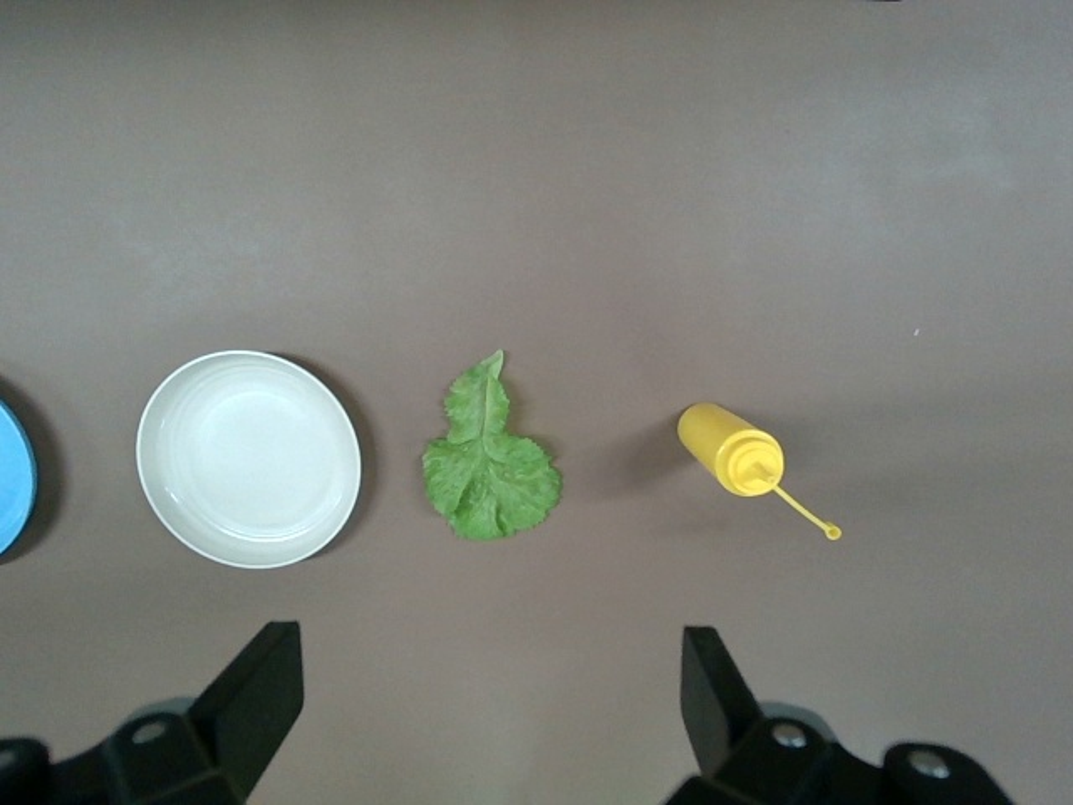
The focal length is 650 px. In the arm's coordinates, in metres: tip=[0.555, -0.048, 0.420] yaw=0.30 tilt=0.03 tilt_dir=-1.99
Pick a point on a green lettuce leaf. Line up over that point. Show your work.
Green lettuce leaf: at (493, 482)
Where the gripper would land: (533, 406)
Offset right in the picture: about -0.036 m
Offset up in the picture: about -0.066 m
Picture right, in the arm's axes = (cos(yaw), sin(yaw)) = (cos(0.30), sin(0.30)) = (0.955, 0.296)
Picture up, in the arm's axes = (-sin(yaw), cos(yaw)) = (-0.296, 0.955)
Move = offset right * picture right + offset up * picture up = -0.036 * (0.955, 0.296) + (-0.066) * (-0.296, 0.955) = (-0.015, -0.074) m
Goal = tip + move = (0.555, -0.048) + (-0.015, -0.074) = (0.540, -0.122) m
Distance to move = sqrt((-0.015)^2 + (-0.074)^2) = 0.076 m
Lined up to begin with (within 0.02 m)? 0.076 >= 0.02, so no
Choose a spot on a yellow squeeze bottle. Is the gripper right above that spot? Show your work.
Yellow squeeze bottle: at (740, 453)
Where the gripper would land: (533, 406)
Offset right in the picture: about 0.143 m
Offset up in the picture: about -0.013 m
Picture right, in the arm's axes = (cos(yaw), sin(yaw)) = (cos(0.30), sin(0.30)) = (0.955, 0.296)
Picture up, in the arm's axes = (-sin(yaw), cos(yaw)) = (-0.296, 0.955)
Move = offset right * picture right + offset up * picture up = 0.143 * (0.955, 0.296) + (-0.013) * (-0.296, 0.955) = (0.140, 0.030) m
Goal = tip + move = (0.555, -0.048) + (0.140, 0.030) = (0.695, -0.018) m
Distance to move = sqrt(0.140^2 + 0.030^2) = 0.143 m
Lined up (within 0.02 m)? 0.143 >= 0.02, so no
